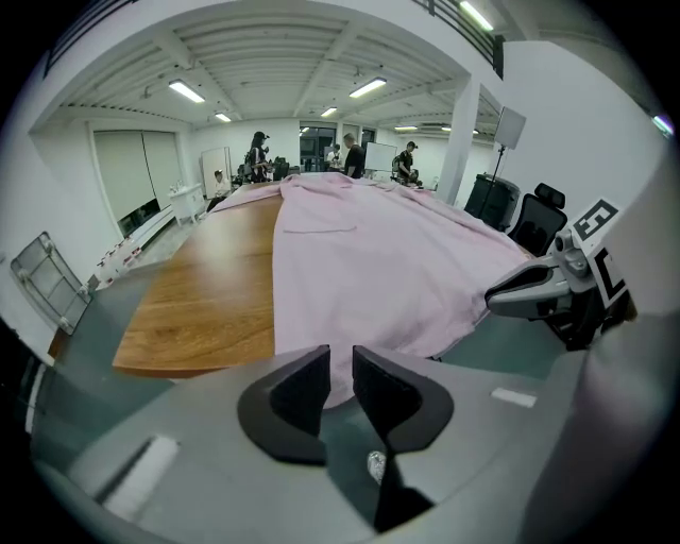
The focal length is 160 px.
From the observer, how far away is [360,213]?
1.344 feet

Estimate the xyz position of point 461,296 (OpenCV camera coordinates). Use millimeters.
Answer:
(171, 38, 188)

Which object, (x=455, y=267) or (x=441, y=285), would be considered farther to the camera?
(x=455, y=267)

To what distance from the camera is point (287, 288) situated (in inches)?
7.25

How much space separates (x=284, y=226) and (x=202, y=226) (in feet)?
0.793

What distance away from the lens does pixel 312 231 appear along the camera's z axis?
305 mm

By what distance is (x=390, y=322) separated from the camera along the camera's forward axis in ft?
0.514

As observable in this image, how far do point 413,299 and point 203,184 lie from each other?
735.0 cm

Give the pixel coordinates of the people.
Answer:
[350, 155]

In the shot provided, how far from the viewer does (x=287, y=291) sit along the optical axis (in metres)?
0.180

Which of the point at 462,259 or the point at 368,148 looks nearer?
the point at 462,259

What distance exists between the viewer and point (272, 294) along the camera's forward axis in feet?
0.586

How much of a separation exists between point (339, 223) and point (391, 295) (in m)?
0.214

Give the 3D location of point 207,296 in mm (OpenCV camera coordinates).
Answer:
(-163, 35, 168)

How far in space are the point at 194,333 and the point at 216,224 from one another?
32.3 cm

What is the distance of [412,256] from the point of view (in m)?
0.254

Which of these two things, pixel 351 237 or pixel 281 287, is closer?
pixel 281 287

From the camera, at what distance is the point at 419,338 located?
15.5 centimetres
